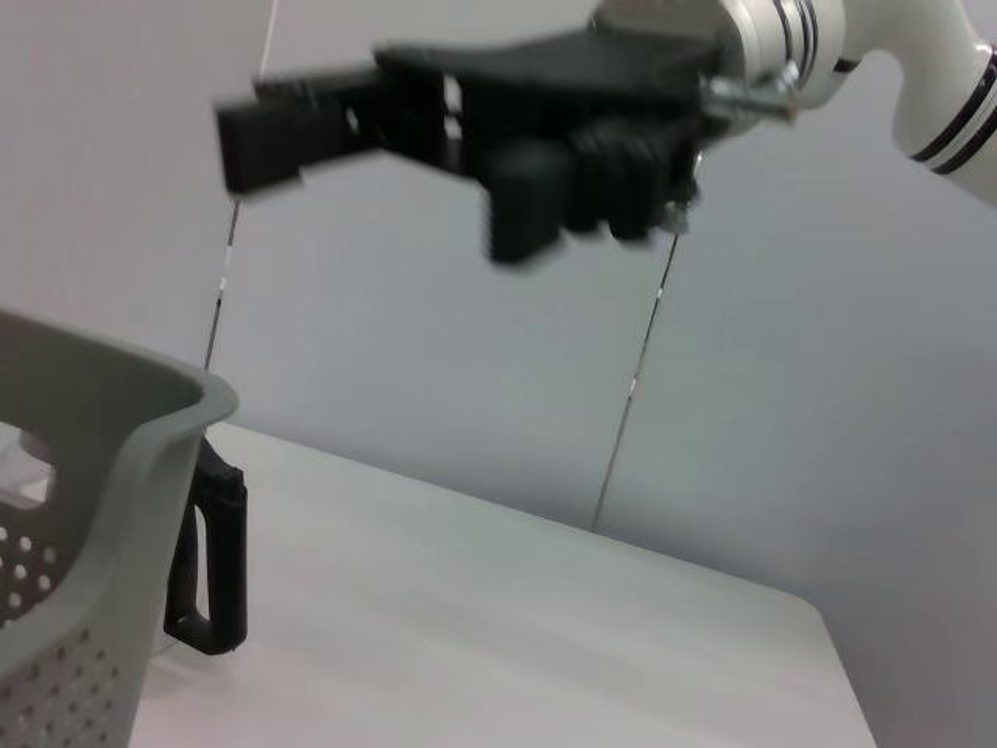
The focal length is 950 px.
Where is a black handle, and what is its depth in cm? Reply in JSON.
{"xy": [215, 497], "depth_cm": 44.5}
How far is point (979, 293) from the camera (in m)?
0.793
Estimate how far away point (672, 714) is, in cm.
55.9
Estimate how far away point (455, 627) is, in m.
0.596
